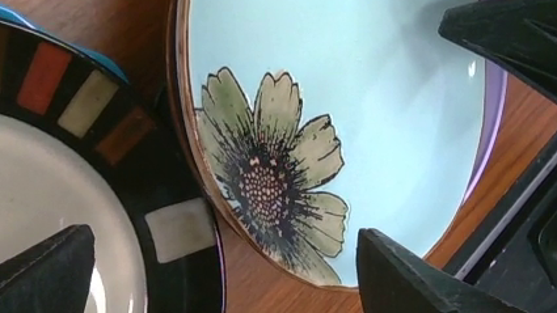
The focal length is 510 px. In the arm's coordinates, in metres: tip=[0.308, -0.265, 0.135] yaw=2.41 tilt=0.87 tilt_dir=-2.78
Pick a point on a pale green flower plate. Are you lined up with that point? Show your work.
Pale green flower plate: at (332, 114)
Spot straight below the gripper: (146, 195)
Error right in the picture ≈ 0.082 m
Error up in the picture ≈ 0.033 m
Picture right, in the arm's axes = (cos(yaw), sin(yaw)) = (cos(2.41), sin(2.41)) = (-0.744, 0.668)
Picture up, in the arm's axes = (-sin(yaw), cos(yaw)) = (-0.668, -0.744)
Move = error right × picture right + error up × picture up = 0.082 × (-0.744, 0.668) + 0.033 × (-0.668, -0.744) = (-0.083, 0.030) m
New position = tip + move = (0.308, -0.265) + (-0.083, 0.030) = (0.225, -0.235) m
Length of the move = √((-0.083)² + 0.030²) = 0.088 m
Lined up (within 0.02 m)? 0.088 ≥ 0.02, so no
